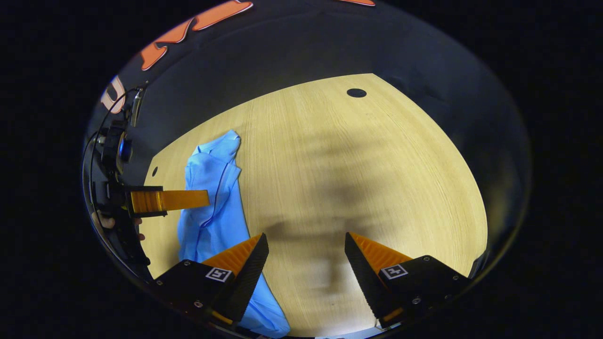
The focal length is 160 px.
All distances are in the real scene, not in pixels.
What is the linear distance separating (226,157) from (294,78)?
14.02 inches

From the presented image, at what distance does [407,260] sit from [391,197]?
0.462ft

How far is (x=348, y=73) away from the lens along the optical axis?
40.0 centimetres

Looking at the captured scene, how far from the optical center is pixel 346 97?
1.116 feet

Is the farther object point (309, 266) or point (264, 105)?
point (264, 105)

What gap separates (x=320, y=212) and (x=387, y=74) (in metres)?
0.57

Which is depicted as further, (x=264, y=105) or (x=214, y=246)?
(x=264, y=105)

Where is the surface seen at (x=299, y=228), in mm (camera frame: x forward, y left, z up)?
(209, 4, -92)

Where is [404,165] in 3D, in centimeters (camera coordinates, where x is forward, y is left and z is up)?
(21.5, -17.5, 1.5)

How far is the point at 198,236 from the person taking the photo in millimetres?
229

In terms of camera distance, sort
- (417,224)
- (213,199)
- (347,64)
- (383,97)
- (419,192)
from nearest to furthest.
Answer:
(417,224), (419,192), (213,199), (383,97), (347,64)

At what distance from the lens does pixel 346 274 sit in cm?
15.6

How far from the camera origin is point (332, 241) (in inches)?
7.37

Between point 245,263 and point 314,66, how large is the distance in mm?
542

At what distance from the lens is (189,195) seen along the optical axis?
208mm

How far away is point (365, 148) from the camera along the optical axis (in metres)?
0.25

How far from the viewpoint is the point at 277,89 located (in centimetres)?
44.0

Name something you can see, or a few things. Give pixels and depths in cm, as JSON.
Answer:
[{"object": "shirt", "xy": [212, 197], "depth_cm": 26.7}]
